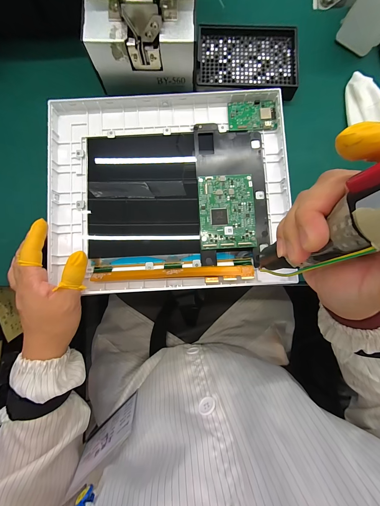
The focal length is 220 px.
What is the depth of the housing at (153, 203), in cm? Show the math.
Edges: (47, 190), (291, 192)
Physical span ~ 31.7 cm
Span in the image = sqrt((291 - 47)**2 + (192 - 190)**2) = 244 px
Depth = focal length * physical span / span in the image = 220 * 31.7 / 244 = 28.6 cm
